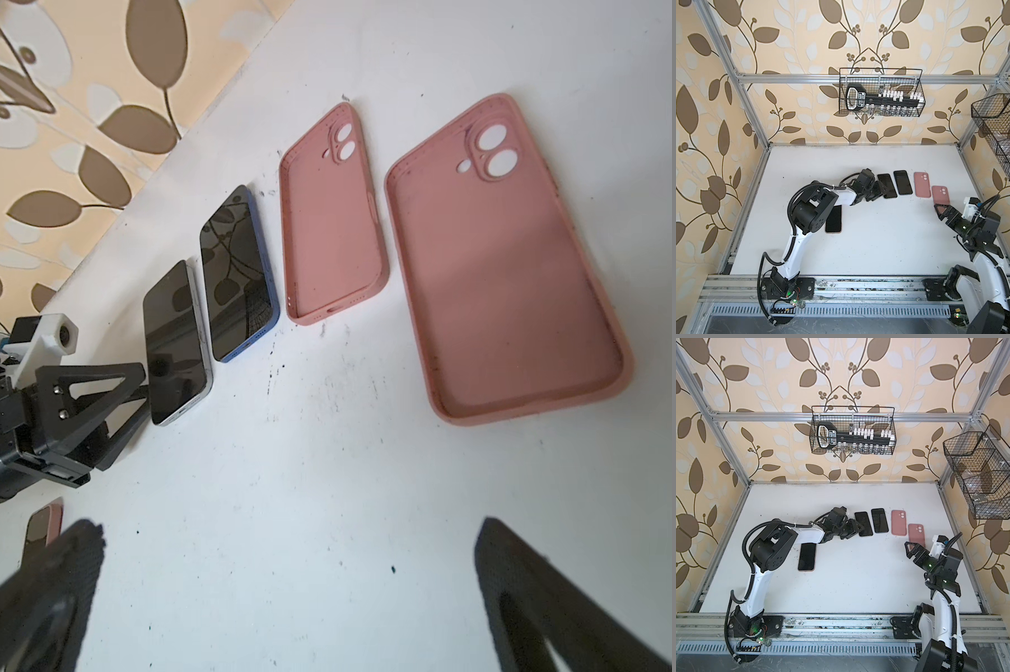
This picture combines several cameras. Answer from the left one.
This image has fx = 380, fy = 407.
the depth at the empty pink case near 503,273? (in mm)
173 millimeters.

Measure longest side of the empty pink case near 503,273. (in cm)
15.3 centimeters.

